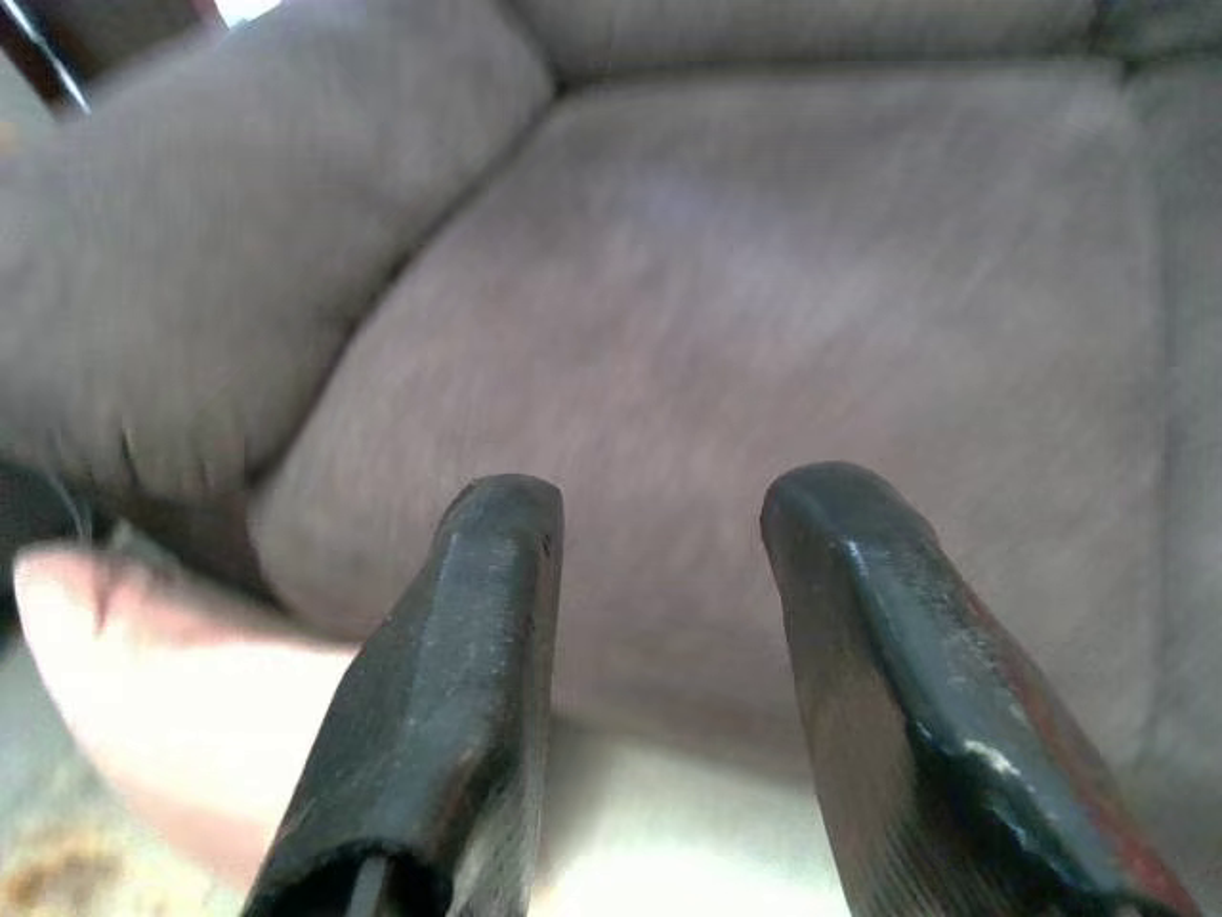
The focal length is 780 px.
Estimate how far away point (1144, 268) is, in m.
0.420
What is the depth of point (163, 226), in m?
0.463
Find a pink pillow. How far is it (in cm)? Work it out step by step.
Position in the image: (172, 669)
Opposite edges: (108, 780), (199, 580)
Apparent size = sqrt((199 - 108)^2 + (780 - 580)^2) = 220 px
Physical size ≈ 16.1 cm
Depth = focal length * physical size / apparent size = 780 * 16.1 / 220 = 57.1 cm
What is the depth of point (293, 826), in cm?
5.5
